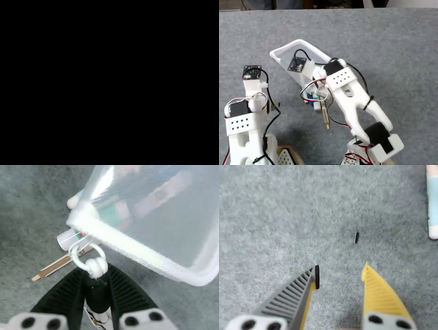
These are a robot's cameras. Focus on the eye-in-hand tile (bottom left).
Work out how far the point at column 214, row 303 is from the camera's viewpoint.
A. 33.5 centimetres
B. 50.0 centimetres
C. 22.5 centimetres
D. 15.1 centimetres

C

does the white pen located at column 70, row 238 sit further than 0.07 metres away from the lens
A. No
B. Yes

B

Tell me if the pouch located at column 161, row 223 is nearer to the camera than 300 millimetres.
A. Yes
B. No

A

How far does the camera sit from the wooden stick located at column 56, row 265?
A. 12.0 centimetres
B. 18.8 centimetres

B

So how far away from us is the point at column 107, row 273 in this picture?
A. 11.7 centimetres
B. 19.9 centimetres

A

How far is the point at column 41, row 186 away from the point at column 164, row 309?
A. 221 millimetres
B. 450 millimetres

A

